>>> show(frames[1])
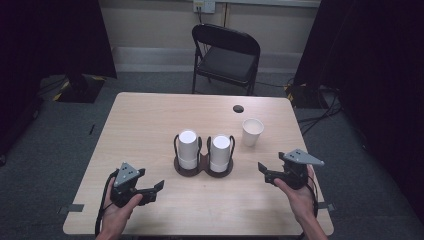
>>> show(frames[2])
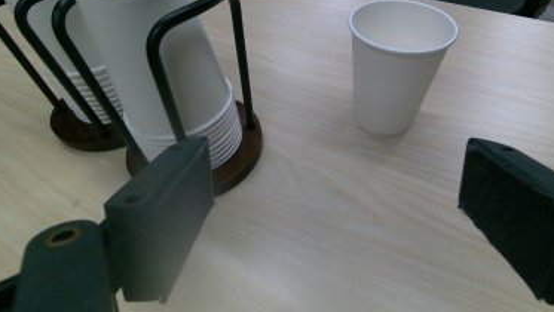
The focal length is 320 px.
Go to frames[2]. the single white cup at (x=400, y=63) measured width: 61 mm
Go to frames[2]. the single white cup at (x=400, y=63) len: 102 mm
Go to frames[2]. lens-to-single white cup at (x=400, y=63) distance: 209 mm
